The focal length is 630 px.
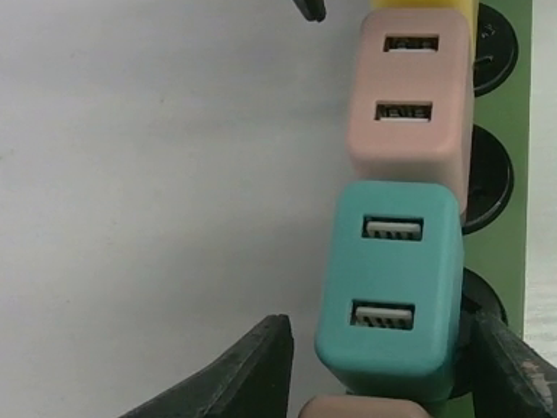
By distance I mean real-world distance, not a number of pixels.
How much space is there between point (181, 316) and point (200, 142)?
6.5cm

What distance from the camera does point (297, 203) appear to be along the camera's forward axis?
0.717ft

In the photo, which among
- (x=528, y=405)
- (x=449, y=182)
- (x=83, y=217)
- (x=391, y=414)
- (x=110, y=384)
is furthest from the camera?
(x=83, y=217)

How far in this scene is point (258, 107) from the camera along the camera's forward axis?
240 mm

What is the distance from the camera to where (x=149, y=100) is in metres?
0.254

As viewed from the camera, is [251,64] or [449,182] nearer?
[449,182]

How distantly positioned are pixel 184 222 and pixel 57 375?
0.212 feet

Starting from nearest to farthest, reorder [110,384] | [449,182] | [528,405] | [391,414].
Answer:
[528,405], [391,414], [449,182], [110,384]

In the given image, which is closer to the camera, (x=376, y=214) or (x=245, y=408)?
(x=245, y=408)

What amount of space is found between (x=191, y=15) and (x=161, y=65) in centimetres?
2.6

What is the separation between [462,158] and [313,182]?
9.0 cm

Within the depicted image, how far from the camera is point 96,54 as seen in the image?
27.1 cm

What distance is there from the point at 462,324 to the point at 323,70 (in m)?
0.122

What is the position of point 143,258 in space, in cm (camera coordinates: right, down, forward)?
(-4.5, 1.7, 22.6)

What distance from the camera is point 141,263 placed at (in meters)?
0.225

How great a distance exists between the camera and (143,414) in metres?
0.093

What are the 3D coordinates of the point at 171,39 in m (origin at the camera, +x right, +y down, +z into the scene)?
(-0.041, -0.067, 0.264)

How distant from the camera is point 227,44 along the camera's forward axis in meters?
0.256

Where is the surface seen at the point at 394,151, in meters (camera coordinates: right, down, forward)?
(0.025, -0.012, 0.131)

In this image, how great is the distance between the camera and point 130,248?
22.9 centimetres

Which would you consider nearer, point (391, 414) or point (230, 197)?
point (391, 414)

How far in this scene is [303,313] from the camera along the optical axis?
0.202m

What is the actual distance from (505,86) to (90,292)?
15.3 cm
